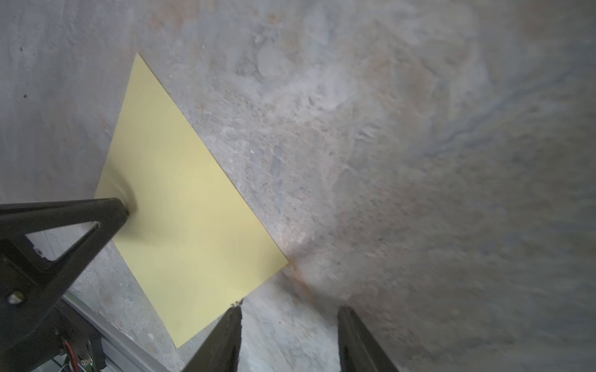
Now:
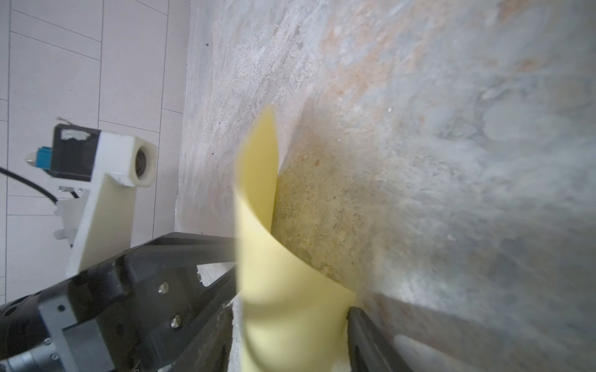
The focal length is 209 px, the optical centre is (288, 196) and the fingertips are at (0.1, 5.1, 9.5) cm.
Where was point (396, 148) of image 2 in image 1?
[213, 84]
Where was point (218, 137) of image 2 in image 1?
[27, 72]
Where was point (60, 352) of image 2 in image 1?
out of view
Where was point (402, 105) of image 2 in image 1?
[211, 43]
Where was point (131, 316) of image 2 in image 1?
out of view
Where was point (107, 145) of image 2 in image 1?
out of view
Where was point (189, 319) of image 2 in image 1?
[36, 291]
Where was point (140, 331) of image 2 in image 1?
out of view
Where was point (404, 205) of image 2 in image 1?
[225, 132]
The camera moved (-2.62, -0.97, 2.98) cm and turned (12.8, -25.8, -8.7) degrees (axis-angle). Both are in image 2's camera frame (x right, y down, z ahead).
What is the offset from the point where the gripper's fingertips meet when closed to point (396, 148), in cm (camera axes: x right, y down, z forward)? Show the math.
In image 1: (213, 84)
Lens distortion: small
With the camera's turn undone = (213, 84) rotated by (-12.8, 25.8, 8.7) degrees = (325, 140)
Disparity in x = 325 - 396 = -71 px
Pixels from centre = 325 - 288 = 37 px
Depth = (focal length · move right - pixels from centre · move ahead) / disparity = (209 · (-2.62) - 37 · 2.98) / (-71) = (-547.58 - 110.26) / (-71) = -657.84 / (-71) = 9.3 cm
Right of the camera = (x - centre x) · depth / focal length = (396 - 288) · 9.3 / 209 = 4.8 cm
Down from the camera = (y - centre y) · depth / focal length = (148 - 196) · 9.3 / 209 = -2.1 cm
From the fingertips = (right, down, depth) - fingertips = (4.8, -2.1, 9.3) - (0.1, 5.1, 9.5) = (4.7, -7.2, -0.2) cm
Between the fingers? no
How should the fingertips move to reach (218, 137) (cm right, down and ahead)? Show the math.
In image 1: (27, 72)
Lens distortion: small
With the camera's turn undone = (27, 72) rotated by (-12.8, 25.8, 8.7) degrees = (209, 136)
Disparity in x = 209 - 218 = -9 px, too small to triangulate
Estimated depth ≈ 28.7 cm
Right of the camera ≈ -9.6 cm
Down from the camera ≈ -7.6 cm
From the fingertips = (right, down, depth) - fingertips = (-9.6, -7.6, 28.7) - (0.1, 5.1, 9.5) = (-9.7, -12.7, 19.2) cm
Between the fingers? no
